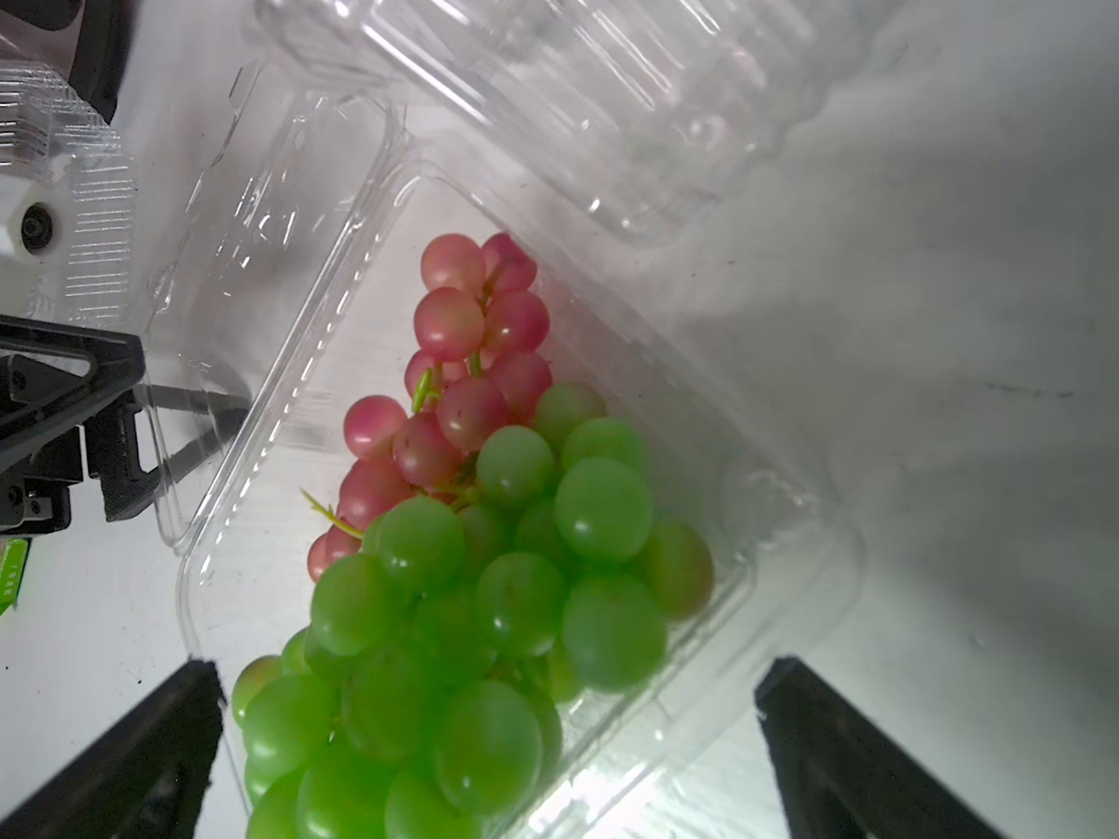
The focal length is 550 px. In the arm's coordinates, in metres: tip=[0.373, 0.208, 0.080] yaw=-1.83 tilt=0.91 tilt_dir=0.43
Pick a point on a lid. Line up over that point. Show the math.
Lid: pixel (629, 29)
Where the gripper would land: (652, 621)
Error right in the picture ≈ 0.004 m
Error up in the picture ≈ 0.161 m
Picture right, in the arm's axes = (cos(yaw), sin(yaw)) = (cos(-1.83), sin(-1.83)) = (-0.256, -0.967)
Picture up, in the arm's axes = (-sin(yaw), cos(yaw)) = (0.967, -0.256)
Move = error right · picture right + error up · picture up = 0.004 · (-0.256, -0.967) + 0.161 · (0.967, -0.256) = (0.155, -0.045) m
New position = tip + move = (0.373, 0.208) + (0.155, -0.045) = (0.528, 0.163) m
Length of the move = √(0.155² + (-0.045)²) = 0.161 m
Lined up already (within 0.02 m)? 0.161 ≥ 0.02, so no
